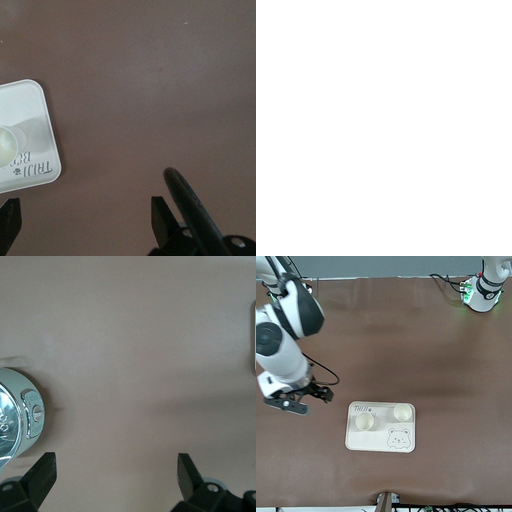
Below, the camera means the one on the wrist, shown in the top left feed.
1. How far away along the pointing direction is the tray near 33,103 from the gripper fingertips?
Approx. 30.9 cm.
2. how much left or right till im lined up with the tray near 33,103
Probably 12.6 cm to the left.
